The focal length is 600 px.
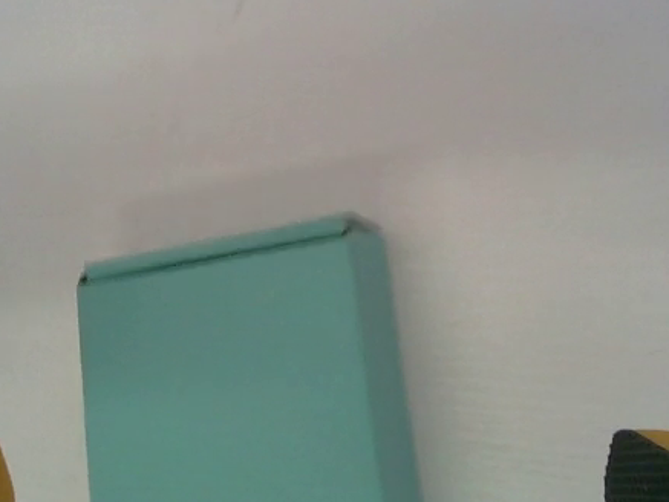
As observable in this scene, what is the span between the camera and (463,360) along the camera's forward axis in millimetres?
202

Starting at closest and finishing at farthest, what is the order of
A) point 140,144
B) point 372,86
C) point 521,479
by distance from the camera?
point 521,479, point 372,86, point 140,144

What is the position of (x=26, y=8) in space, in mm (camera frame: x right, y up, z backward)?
(-151, 119, -283)

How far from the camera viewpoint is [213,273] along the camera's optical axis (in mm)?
188

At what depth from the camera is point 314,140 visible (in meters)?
0.227

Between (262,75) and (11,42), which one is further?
(11,42)

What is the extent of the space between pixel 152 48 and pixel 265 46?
0.055 meters

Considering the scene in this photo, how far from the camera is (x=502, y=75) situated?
20.7cm

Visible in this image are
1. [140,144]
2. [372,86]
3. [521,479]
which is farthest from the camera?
[140,144]

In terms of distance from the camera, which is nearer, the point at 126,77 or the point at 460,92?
the point at 460,92

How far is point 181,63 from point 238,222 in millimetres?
76

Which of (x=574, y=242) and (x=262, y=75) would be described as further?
(x=262, y=75)

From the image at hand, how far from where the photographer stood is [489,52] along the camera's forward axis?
0.685 feet

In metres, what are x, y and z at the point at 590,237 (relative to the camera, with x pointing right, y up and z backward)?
(0.081, 0.004, -0.193)

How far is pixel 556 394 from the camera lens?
192mm

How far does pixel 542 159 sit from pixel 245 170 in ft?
0.361

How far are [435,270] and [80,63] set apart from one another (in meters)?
0.188

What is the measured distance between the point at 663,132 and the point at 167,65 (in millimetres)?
191

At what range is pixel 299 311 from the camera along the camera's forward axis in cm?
17.9

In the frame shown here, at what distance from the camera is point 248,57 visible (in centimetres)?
24.0

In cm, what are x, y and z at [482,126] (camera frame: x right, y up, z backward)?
(5.1, 4.3, -20.7)

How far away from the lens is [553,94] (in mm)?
201

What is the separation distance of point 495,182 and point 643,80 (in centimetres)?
5.6
